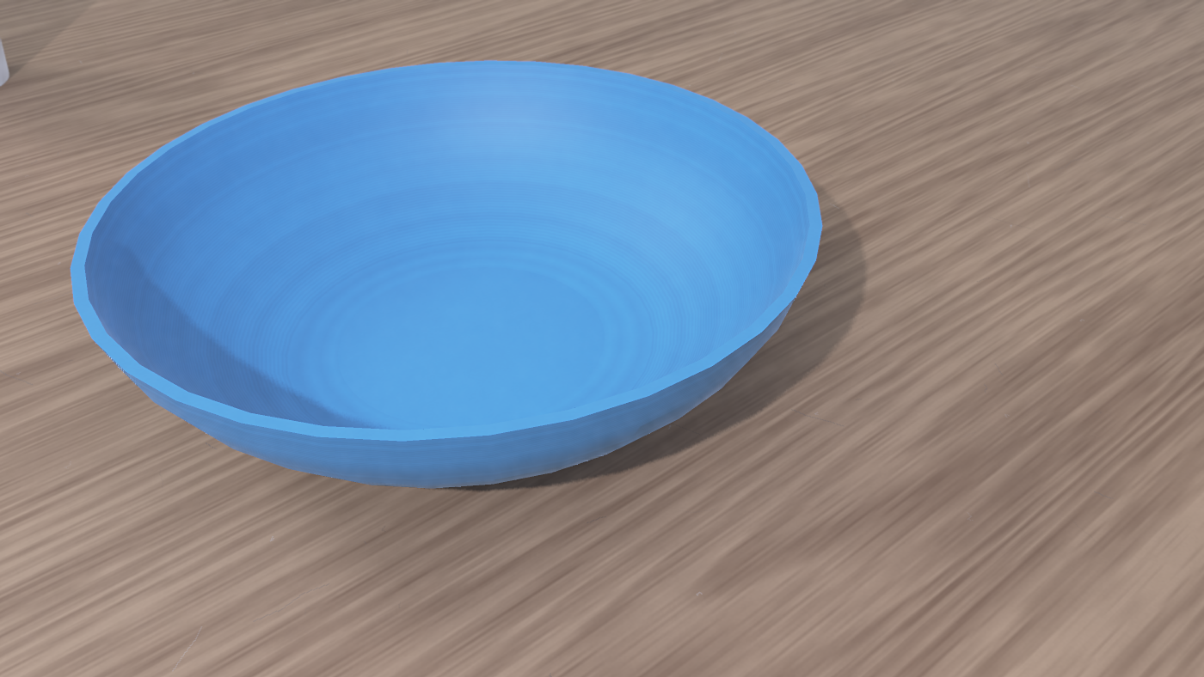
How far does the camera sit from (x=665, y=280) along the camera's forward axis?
29.9 centimetres

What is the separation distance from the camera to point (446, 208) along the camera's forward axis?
0.330 metres

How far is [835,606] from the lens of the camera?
217mm

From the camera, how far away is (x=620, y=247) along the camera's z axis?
314 millimetres

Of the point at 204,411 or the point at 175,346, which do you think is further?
the point at 175,346

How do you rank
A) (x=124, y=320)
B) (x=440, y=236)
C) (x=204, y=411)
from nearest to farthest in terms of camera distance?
(x=204, y=411)
(x=124, y=320)
(x=440, y=236)

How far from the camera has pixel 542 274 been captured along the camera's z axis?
31.3 centimetres

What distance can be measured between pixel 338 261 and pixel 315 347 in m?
0.038

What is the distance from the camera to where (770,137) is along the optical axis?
0.286 meters

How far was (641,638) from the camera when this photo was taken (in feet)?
0.692

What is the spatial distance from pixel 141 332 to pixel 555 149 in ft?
0.463

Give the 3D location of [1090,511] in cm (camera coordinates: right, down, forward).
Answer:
(11.2, 4.0, 23.8)

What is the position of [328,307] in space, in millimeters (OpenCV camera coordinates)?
(-79, -9, 299)

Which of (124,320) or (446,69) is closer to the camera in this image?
(124,320)

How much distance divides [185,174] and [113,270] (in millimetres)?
47

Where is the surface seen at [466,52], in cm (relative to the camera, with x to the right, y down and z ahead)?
(-6.1, -12.9, 46.7)

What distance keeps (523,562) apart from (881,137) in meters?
0.243

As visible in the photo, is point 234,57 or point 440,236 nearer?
point 440,236

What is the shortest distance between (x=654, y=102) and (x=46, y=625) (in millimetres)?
213

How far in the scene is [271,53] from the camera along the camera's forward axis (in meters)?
0.469

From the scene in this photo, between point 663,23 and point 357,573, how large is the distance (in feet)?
1.135

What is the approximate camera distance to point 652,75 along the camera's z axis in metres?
0.444

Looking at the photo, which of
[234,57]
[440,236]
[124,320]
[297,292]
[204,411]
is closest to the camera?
[204,411]
